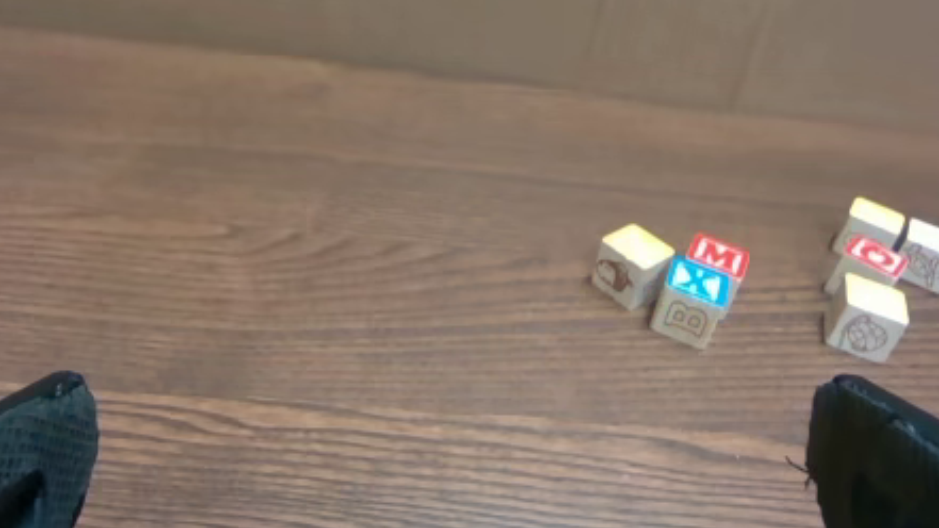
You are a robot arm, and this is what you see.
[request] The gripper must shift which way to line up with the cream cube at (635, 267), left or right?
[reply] Right.
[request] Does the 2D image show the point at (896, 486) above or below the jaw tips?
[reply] Below.
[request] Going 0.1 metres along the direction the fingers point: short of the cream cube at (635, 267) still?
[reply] Yes.
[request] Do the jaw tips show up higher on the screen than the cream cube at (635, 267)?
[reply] No.
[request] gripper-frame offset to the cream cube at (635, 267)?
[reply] Right by 0.099 metres, then down by 0.133 metres, then forward by 0.231 metres.
